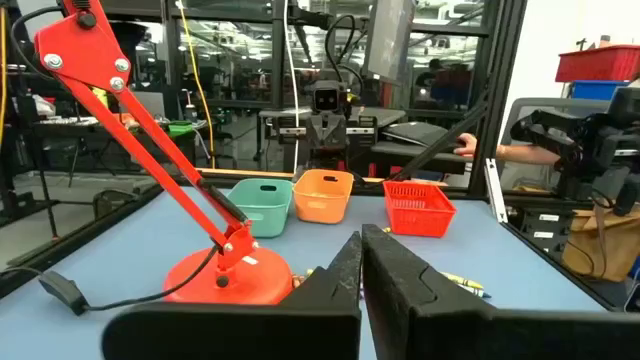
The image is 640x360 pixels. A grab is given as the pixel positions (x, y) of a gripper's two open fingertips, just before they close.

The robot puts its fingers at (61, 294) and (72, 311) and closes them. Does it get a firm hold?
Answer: No

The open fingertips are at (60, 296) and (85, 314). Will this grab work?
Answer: No

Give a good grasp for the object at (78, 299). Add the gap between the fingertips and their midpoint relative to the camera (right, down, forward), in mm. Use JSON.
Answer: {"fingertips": [[48, 317], [88, 291]], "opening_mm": 45, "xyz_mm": [-271, 129, 343]}

